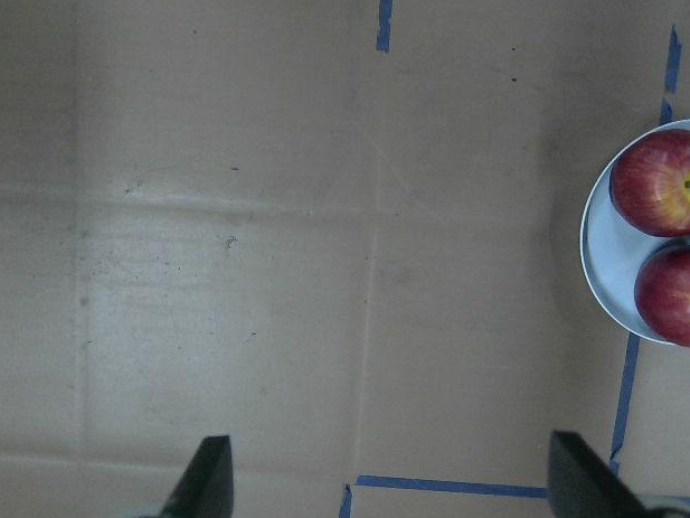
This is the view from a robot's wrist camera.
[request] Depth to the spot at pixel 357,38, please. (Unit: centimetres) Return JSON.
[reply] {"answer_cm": 41.6}
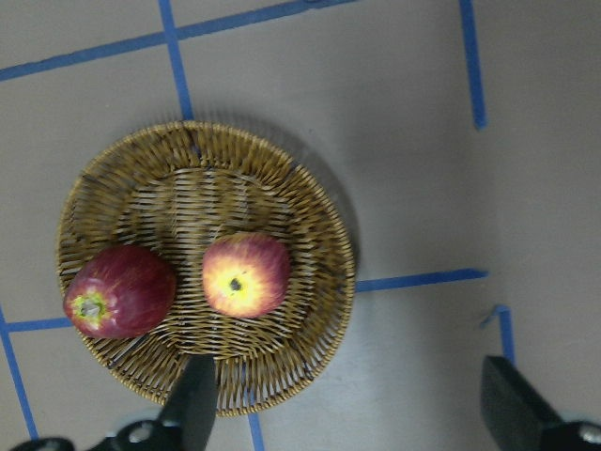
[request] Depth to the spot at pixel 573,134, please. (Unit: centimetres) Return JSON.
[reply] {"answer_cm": 34.4}
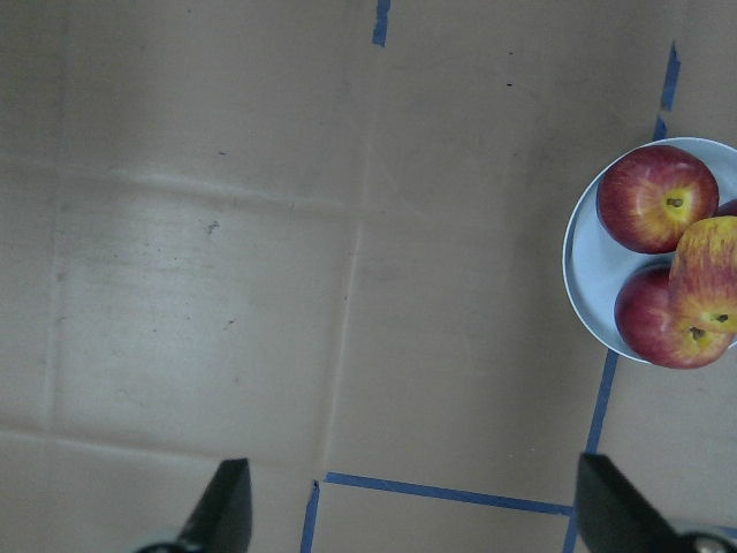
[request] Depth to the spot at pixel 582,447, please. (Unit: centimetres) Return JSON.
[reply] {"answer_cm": 47.1}
